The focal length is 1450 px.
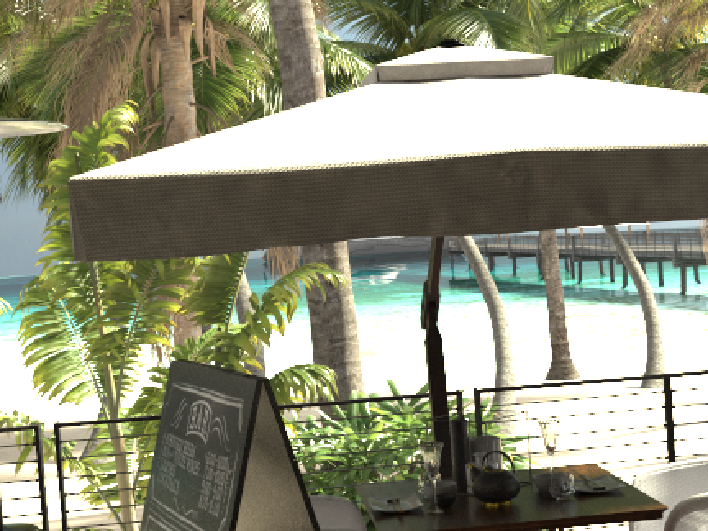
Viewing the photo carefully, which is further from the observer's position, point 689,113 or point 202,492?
point 689,113

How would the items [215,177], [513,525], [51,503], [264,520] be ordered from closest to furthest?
[264,520] → [215,177] → [513,525] → [51,503]

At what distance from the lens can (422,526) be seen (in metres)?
4.57

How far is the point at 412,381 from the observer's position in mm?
39903

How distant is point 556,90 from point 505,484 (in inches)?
51.4

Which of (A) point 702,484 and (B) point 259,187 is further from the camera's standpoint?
(A) point 702,484

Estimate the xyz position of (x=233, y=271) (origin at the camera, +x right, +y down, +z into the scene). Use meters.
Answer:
(-0.90, 0.05, 10.99)

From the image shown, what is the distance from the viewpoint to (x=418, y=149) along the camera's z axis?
3898 mm

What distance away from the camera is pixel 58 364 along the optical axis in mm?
12314

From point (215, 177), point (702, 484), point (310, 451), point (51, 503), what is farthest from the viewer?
point (51, 503)

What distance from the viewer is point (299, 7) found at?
1210 cm

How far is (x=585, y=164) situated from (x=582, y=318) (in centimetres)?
5704

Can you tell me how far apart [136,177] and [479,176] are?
0.89 m

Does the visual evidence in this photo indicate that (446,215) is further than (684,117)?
No

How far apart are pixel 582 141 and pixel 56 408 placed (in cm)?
3649

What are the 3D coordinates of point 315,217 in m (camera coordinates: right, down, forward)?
(-0.10, -0.12, 3.80)

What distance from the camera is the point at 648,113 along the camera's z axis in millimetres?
4242

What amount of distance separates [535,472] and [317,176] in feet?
6.70

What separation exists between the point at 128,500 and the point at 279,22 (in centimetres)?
415

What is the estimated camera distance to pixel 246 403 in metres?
3.11

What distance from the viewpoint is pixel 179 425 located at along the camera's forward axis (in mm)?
3598

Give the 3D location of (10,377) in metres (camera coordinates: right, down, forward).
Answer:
(-11.71, 3.86, 50.52)

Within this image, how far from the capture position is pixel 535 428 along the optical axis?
26.5m
